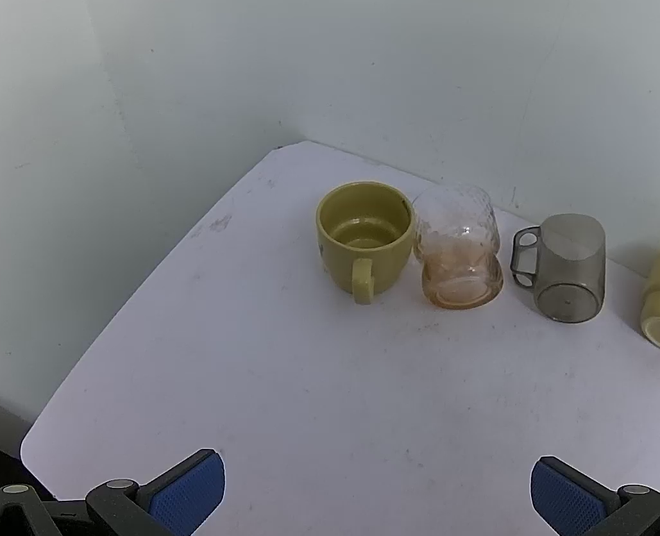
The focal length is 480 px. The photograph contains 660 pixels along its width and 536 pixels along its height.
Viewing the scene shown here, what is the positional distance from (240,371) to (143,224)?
22.45 inches

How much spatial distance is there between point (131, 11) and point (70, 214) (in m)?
0.342

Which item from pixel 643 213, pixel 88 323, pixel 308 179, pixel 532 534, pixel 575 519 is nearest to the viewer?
pixel 575 519

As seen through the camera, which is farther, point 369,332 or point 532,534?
point 369,332

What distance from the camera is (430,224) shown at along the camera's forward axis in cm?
46.6

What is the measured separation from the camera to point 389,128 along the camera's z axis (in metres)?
0.543

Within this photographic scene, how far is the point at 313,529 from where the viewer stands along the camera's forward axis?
1.114 ft

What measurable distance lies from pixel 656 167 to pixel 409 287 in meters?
0.277

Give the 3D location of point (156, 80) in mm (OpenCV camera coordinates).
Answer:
(-274, -299, 683)

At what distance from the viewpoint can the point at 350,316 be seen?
18.16 inches

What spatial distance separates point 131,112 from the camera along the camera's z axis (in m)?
0.767

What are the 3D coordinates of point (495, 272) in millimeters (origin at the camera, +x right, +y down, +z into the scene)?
(155, 2, 438)

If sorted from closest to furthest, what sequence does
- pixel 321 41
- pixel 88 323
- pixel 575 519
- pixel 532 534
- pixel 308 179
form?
pixel 575 519
pixel 532 534
pixel 321 41
pixel 308 179
pixel 88 323

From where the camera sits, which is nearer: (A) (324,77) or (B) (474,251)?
(B) (474,251)

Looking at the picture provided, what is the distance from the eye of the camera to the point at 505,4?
1.175 ft

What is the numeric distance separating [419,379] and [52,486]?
14.35 inches

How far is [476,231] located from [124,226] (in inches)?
26.11

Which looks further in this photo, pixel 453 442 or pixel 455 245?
pixel 455 245

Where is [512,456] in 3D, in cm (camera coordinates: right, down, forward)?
(15.3, 15.8, 36.4)

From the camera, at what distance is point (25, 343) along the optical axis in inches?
28.57

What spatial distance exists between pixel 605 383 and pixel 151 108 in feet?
2.521

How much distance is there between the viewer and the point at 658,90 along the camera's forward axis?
32.3cm

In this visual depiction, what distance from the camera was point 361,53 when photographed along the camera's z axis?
1.589 ft
